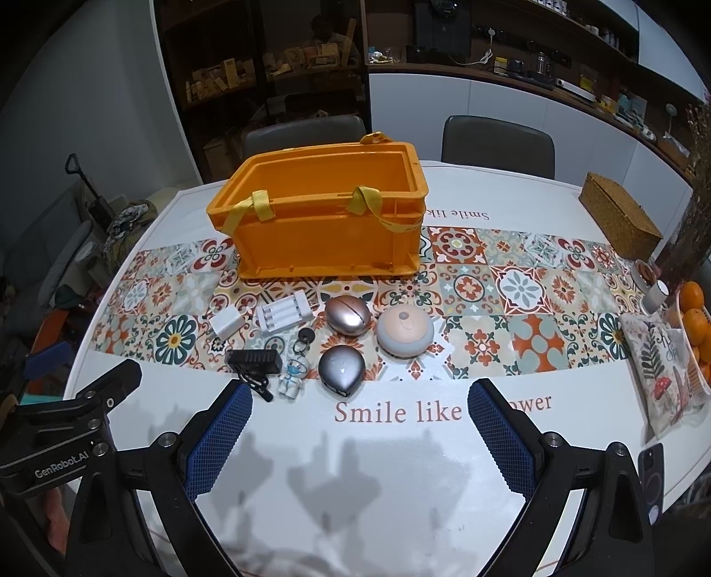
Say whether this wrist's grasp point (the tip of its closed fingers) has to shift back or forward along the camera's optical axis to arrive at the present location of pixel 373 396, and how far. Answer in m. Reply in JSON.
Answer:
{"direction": "forward", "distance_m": 0.179}

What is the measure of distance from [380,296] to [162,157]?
1805 millimetres

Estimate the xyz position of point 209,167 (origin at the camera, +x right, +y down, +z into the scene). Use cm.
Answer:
(-77.3, -71.1, 112.7)

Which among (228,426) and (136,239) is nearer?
(228,426)

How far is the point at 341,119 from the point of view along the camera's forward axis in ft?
2.139

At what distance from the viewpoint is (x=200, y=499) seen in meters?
0.232

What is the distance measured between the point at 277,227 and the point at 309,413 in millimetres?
238

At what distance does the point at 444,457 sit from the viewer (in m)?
0.259

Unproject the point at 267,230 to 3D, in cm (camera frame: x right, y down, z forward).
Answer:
(-12.3, -10.2, 34.5)

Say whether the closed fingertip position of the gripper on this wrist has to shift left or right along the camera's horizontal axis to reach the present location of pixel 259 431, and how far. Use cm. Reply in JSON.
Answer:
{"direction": "left", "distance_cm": 12.0}

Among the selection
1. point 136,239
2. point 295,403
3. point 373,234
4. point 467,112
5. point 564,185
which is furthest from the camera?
point 136,239

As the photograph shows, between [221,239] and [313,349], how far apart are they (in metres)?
0.348

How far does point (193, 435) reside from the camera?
70 mm

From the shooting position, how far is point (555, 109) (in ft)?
2.424

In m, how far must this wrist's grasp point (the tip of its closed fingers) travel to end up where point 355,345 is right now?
0.221

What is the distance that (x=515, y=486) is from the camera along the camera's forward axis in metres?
0.065

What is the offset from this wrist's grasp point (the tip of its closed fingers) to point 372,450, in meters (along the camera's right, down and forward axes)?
(0.013, 0.122, 0.142)

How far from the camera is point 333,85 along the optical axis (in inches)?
48.40

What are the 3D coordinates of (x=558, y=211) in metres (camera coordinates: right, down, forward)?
(0.498, -0.237, 0.522)

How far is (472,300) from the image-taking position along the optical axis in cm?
38.0

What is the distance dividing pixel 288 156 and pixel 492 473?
22.06 inches

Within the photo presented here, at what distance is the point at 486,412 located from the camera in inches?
3.70

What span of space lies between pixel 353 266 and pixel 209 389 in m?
0.274

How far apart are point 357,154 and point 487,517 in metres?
0.550

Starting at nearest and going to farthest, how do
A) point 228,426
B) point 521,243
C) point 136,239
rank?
point 228,426, point 521,243, point 136,239

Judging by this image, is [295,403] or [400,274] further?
[400,274]

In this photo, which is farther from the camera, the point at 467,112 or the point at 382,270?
the point at 467,112
